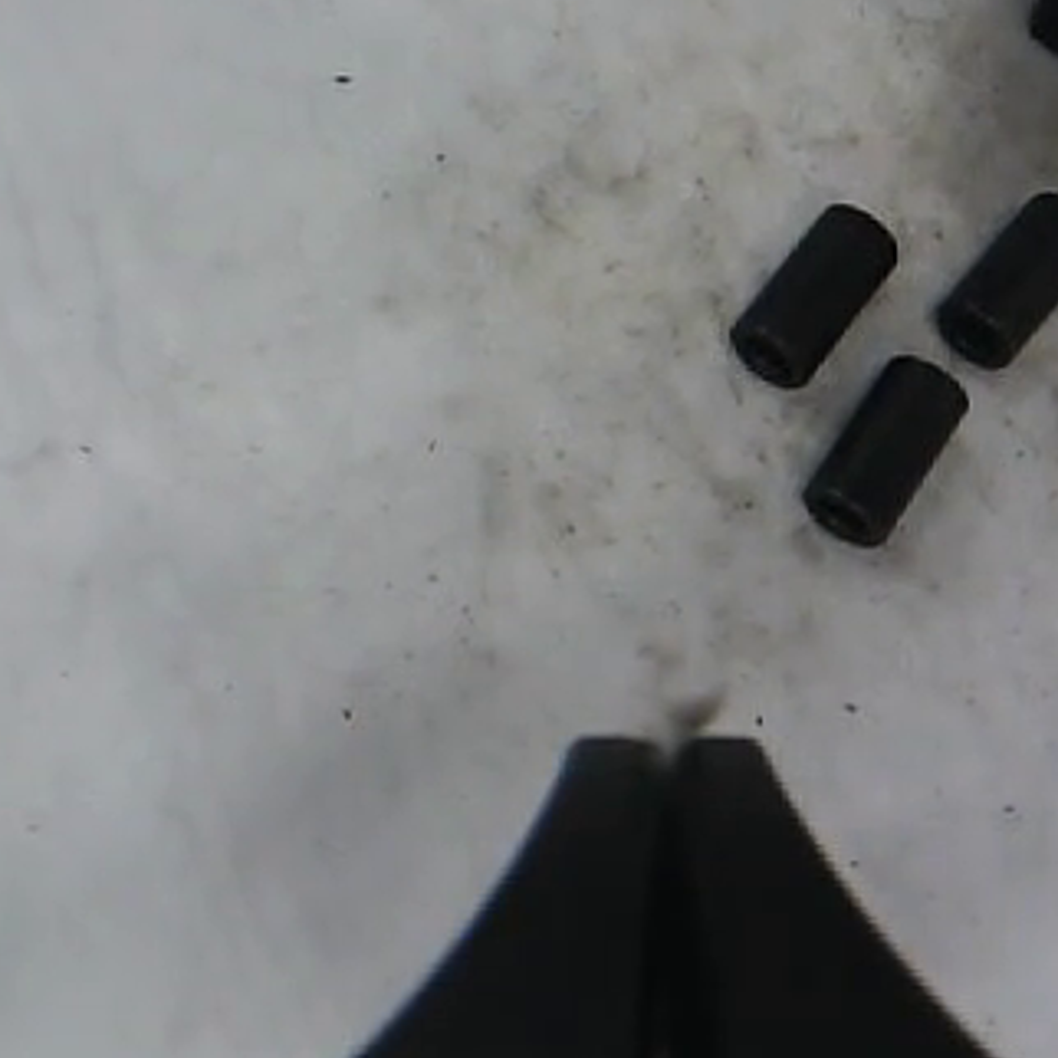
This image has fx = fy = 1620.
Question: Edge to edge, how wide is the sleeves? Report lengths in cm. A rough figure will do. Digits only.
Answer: 2

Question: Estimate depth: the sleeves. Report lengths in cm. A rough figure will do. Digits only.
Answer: 30

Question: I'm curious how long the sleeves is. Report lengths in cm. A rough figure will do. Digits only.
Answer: 4

